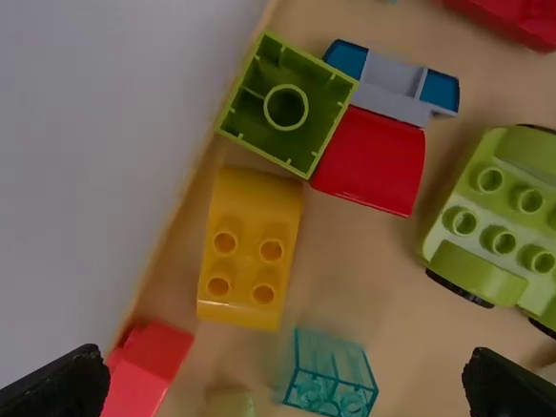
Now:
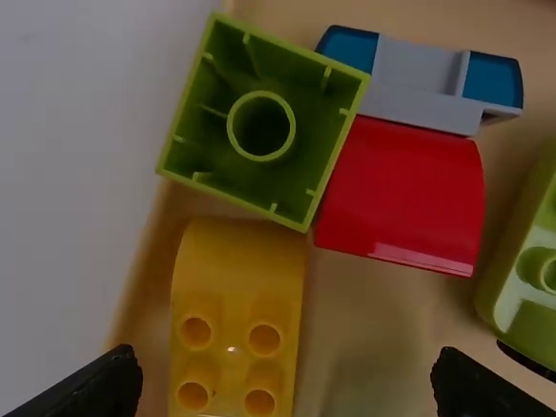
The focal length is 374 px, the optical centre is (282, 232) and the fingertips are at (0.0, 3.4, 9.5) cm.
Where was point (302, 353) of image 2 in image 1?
[292, 271]
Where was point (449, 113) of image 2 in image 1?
[409, 109]
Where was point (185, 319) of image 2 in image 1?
[218, 233]
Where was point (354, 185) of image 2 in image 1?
[342, 152]
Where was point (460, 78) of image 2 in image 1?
[419, 87]
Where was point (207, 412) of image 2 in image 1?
[225, 301]
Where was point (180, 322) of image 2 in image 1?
[214, 235]
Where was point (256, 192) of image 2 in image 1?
[276, 150]
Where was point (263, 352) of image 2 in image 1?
[269, 259]
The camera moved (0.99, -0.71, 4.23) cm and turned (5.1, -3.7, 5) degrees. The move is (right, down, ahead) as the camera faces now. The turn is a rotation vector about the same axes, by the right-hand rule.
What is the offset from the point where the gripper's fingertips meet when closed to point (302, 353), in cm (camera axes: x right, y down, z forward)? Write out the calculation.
In image 1: (292, 271)
Lens distortion: small
Corrected for the turn = (292, 271) rotated by (-5.1, 3.7, -5) degrees = (321, 303)
Disparity in y = 303 - 353 = -50 px
Pixels from centre = 303 - 232 = 71 px
Depth = (focal length · move down - pixels from centre · move ahead) / disparity = (374 · (-0.71) - 71 · 4.23) / (-50) = (-265.54 - 300.33) / (-50) = -565.87 / (-50) = 11.3 cm
Right of the camera = (x - centre x) · depth / focal length = (302 - 282) · 11.3 / 374 = 0.6 cm
Down from the camera = (y - centre y) · depth / focal length = (353 - 232) · 11.3 / 374 = 3.7 cm
Offset = (right, down, depth) - fingertips = (0.6, 3.7, 11.3) - (0.0, 3.4, 9.5) = (0.6, 0.3, 1.8) cm
Is that point where the fingertips would close? no
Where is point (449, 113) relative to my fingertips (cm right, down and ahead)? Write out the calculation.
In image 1: (409, 109)
Lens distortion: small
Corrected for the turn = (409, 109) rotated by (-5.1, 3.7, -5) degrees = (423, 131)
Disparity in x = 423 - 449 = -26 px
Pixels from centre = 423 - 282 = 141 px
Depth = (focal length · move right - pixels from centre · move ahead) / disparity = (374 · 0.99 - 141 · 4.23) / (-26) = (370.26 - 596.43) / (-26) = -226.17 / (-26) = 8.7 cm
Right of the camera = (x - centre x) · depth / focal length = (449 - 282) · 8.7 / 374 = 3.9 cm
Down from the camera = (y - centre y) · depth / focal length = (113 - 232) · 8.7 / 374 = -2.8 cm
Offset = (right, down, depth) - fingertips = (3.9, -2.8, 8.7) - (0.0, 3.4, 9.5) = (3.9, -6.2, -0.8) cm
Is that point where the fingertips would close? no
